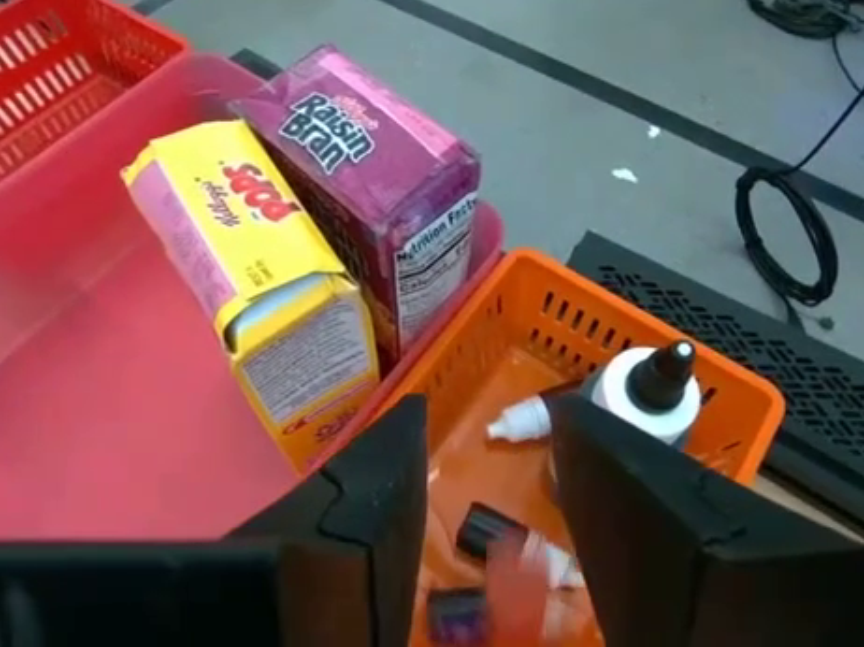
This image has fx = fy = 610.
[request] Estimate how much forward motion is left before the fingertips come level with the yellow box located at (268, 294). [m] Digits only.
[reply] 0.05
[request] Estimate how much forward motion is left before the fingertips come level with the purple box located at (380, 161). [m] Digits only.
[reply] 0.08
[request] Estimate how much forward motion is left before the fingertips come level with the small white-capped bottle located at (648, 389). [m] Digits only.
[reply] 0.05
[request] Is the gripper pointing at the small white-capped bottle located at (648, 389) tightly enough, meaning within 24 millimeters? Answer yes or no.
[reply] No
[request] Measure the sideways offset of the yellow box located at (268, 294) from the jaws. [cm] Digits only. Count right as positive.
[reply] -5
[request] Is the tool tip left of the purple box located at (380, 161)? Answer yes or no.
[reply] No
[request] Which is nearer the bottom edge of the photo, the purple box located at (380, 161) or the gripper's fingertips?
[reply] The gripper's fingertips
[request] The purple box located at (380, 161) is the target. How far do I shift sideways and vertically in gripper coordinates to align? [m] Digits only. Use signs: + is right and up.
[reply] [-0.02, 0.04]
